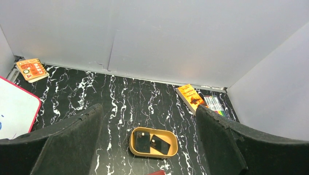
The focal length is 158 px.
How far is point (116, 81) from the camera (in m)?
0.778
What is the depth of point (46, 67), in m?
0.693
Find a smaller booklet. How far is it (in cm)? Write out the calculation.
Location: (32, 69)
Edges: (23, 75), (41, 63)
Size in the image = √((41 − 23)² + (75 − 63)²) = 22 px
True size ≈ 8.4 cm
Depth = focal length × true size ÷ size in the image = 158 × 8.4 ÷ 22 = 60.3 cm
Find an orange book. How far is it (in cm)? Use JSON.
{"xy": [190, 95], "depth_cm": 86.3}
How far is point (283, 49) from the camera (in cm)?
76.1
